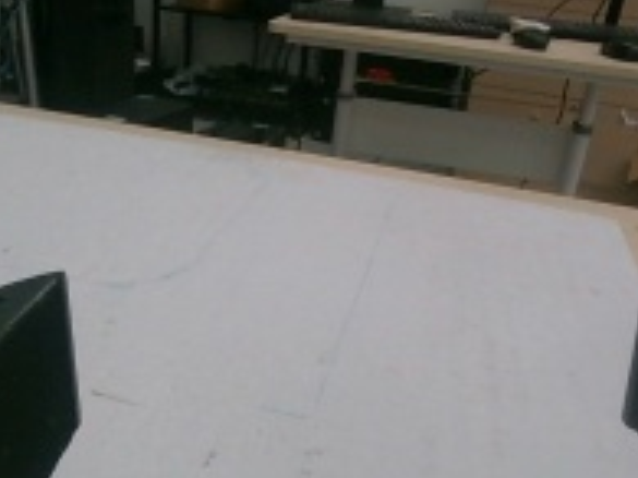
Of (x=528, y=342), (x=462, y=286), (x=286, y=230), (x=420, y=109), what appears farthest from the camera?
(x=420, y=109)

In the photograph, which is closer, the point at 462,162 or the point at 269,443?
the point at 269,443

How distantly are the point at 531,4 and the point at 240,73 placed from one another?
1.28 m

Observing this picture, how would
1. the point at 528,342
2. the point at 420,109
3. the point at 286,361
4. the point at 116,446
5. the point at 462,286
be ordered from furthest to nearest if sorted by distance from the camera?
the point at 420,109 → the point at 462,286 → the point at 528,342 → the point at 286,361 → the point at 116,446

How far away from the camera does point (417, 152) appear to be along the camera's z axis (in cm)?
184.3

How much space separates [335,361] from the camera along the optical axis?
246 mm

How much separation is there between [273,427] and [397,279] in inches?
4.74

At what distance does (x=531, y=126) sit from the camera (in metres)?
1.79

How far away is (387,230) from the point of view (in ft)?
1.19

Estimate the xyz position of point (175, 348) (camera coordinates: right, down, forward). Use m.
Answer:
(-0.050, 0.038, 0.242)

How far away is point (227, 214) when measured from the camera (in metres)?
0.36

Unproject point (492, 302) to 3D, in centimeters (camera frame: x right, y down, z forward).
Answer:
(7.2, 2.7, 30.0)

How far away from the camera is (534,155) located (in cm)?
181.0

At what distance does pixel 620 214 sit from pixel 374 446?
1.118ft

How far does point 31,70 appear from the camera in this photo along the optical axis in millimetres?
2347

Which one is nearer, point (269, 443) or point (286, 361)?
point (269, 443)

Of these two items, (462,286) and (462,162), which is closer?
(462,286)

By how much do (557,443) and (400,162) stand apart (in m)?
1.69

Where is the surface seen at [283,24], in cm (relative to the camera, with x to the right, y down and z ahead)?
(-7.1, -41.1, 138.5)

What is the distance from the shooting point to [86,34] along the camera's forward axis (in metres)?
2.35

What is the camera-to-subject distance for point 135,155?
0.43m

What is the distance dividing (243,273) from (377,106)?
156.8 cm

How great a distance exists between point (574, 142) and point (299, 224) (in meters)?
1.53
